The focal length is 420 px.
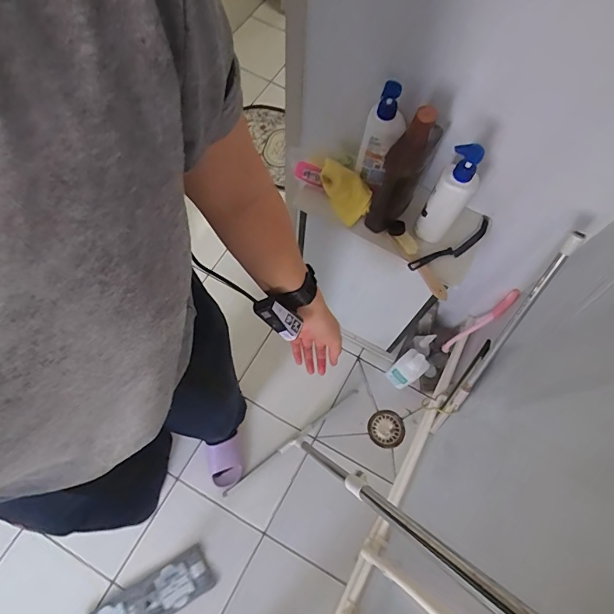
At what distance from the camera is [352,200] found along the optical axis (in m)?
0.896

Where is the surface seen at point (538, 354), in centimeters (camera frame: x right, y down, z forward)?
(59.9, 12.4, 109.9)

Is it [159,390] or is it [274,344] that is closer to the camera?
[159,390]

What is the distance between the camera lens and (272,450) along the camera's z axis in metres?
1.327

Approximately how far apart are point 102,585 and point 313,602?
0.575 meters

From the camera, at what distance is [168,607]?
1.116 m

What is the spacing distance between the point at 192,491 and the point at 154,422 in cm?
103.3

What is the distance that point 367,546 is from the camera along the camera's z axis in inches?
42.82

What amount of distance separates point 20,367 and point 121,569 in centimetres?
125.1

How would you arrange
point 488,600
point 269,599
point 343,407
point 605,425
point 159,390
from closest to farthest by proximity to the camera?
point 159,390 < point 488,600 < point 605,425 < point 269,599 < point 343,407

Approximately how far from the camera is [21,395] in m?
0.220

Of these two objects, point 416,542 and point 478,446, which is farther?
point 478,446

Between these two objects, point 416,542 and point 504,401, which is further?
point 504,401

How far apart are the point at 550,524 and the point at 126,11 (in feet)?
4.541

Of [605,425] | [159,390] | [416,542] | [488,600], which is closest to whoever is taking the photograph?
[159,390]

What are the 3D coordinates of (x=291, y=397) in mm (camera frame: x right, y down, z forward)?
(-53, 305, 1421)

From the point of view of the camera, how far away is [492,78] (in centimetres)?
60.8

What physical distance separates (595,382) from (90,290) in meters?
1.154

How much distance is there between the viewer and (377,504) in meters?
0.658

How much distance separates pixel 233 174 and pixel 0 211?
23.9 cm

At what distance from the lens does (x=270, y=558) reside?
4.003 ft

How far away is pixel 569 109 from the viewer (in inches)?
21.97

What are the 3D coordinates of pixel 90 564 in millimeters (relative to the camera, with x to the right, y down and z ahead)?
(-598, 711, 1169)
